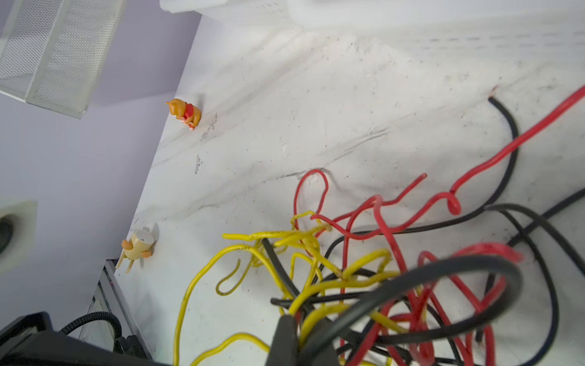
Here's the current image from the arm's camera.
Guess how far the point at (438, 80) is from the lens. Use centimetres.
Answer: 19.7 centimetres.
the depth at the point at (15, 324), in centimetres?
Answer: 16.4 centimetres.
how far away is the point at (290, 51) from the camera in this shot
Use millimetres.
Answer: 322 millimetres.
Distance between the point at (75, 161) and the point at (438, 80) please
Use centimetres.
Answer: 57.5 centimetres.
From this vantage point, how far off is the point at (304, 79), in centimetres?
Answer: 29.5 centimetres.
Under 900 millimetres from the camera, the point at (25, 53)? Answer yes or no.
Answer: Yes.
